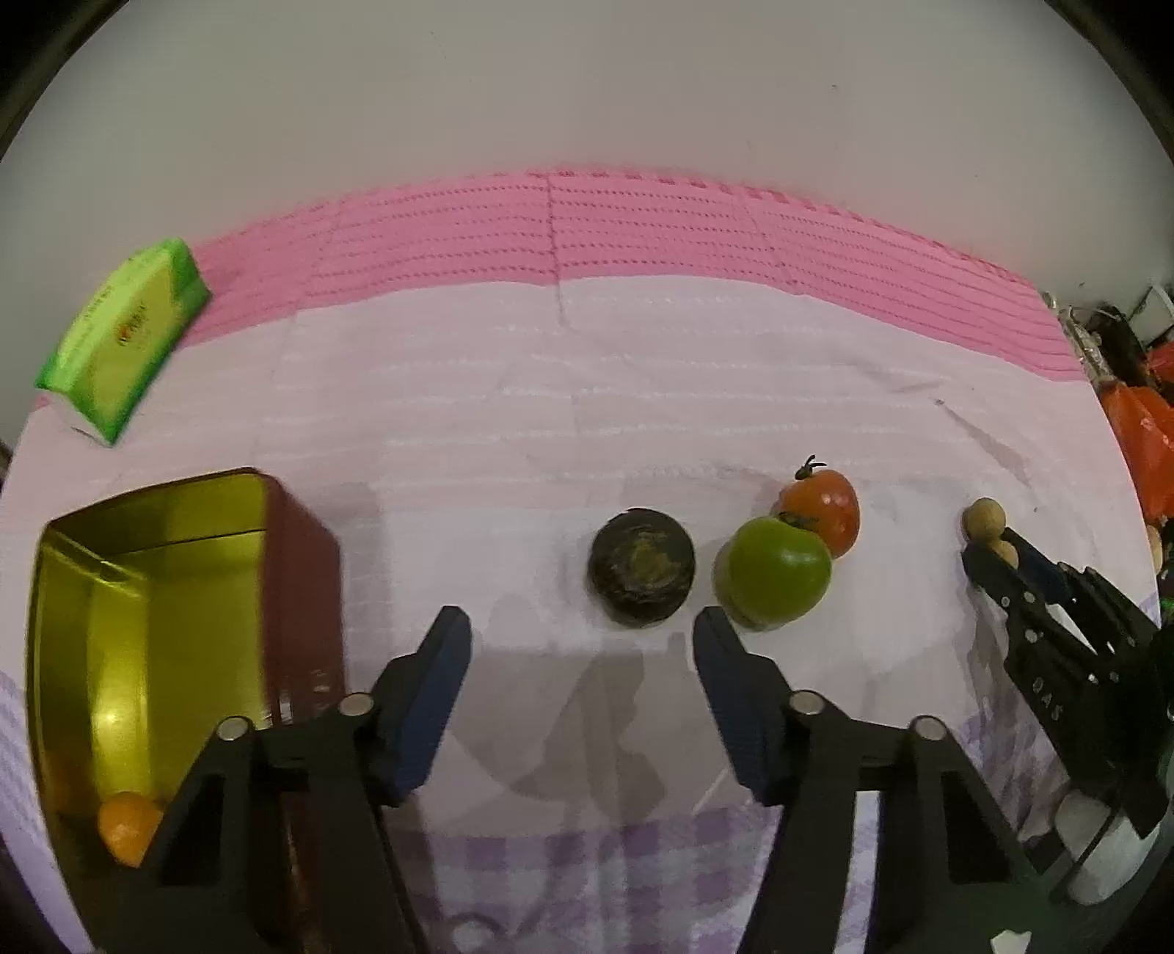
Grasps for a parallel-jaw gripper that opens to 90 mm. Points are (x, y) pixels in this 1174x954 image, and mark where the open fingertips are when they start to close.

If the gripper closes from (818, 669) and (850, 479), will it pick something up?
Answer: No

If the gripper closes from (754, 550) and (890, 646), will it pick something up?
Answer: No

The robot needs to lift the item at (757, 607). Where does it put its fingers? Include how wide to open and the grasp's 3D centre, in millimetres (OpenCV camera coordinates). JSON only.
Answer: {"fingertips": [[740, 496], [842, 608]], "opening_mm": 58, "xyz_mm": [76, 20, 153]}

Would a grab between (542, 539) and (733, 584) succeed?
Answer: No

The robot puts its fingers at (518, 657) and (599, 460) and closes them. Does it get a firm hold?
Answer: No

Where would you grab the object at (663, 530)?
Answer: [[629, 663], [641, 489]]

